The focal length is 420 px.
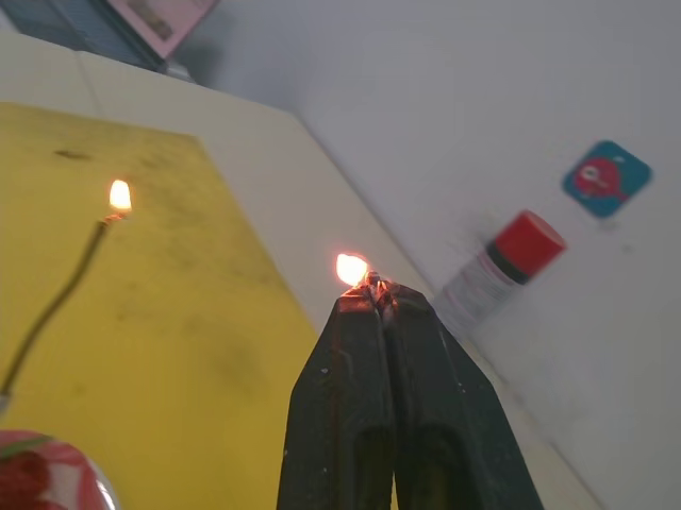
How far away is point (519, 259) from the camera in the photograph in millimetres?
438

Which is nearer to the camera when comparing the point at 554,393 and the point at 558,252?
the point at 558,252

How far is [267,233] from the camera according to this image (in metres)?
0.488

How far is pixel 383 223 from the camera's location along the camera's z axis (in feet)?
2.266

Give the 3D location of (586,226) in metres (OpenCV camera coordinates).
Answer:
(0.294, -0.032, 0.485)

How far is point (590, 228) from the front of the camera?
48.2 centimetres

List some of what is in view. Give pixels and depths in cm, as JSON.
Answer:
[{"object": "short dark match", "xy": [372, 281], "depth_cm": 10.1}]

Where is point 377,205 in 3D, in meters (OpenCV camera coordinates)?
(0.065, -0.081, 0.702)

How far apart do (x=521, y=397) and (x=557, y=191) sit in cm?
26.5

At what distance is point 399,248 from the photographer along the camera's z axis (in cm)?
66.2

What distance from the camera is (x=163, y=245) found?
0.367 m

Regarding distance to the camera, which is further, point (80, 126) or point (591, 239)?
point (591, 239)

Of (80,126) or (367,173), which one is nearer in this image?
(80,126)

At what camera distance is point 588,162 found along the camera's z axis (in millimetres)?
485

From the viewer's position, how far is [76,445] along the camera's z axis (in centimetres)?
22.4

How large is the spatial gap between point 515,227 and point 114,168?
0.417 metres

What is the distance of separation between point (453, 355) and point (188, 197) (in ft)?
1.358

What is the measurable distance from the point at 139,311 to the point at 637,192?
0.513 meters
